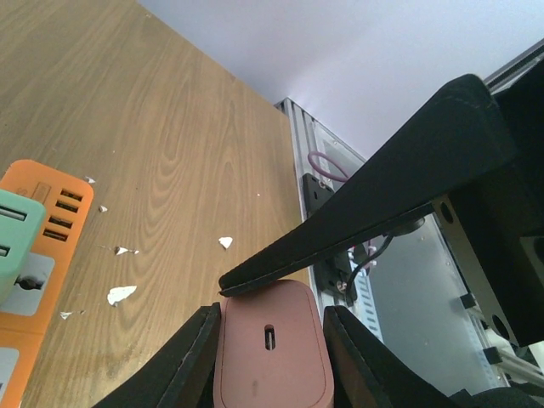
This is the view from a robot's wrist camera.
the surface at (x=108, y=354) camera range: 210 mm
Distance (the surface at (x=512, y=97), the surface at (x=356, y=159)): 687 mm
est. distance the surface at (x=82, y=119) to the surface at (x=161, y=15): 309 mm
